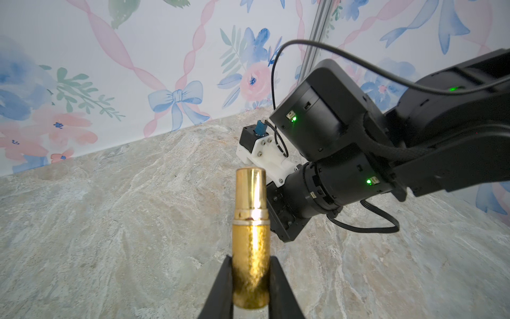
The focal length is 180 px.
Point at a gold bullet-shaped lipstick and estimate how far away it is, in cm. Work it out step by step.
Position in the image: (250, 227)
Opposite edges: (232, 237), (269, 238)
Apparent span = sqrt((269 - 232)**2 + (238 - 237)**2) = 37 px
True span ~ 1.7 cm
Depth = focal length * true span / apparent span = 180 * 1.7 / 37 = 8.3 cm
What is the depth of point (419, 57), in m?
0.469
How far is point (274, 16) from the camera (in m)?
0.512
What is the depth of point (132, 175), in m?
0.364
